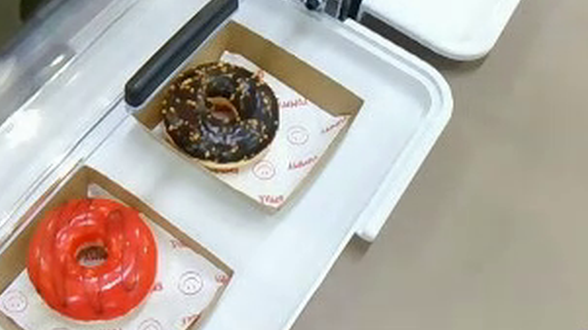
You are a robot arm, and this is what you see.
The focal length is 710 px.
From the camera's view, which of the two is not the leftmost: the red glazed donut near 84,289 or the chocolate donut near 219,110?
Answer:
the chocolate donut
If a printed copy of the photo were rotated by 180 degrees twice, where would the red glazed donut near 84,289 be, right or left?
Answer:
left
